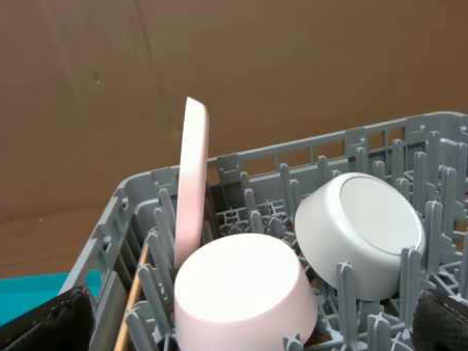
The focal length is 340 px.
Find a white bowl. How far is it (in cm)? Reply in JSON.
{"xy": [357, 223], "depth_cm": 26.5}
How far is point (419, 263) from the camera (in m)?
0.254
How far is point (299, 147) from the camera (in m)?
0.477
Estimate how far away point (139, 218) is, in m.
0.457
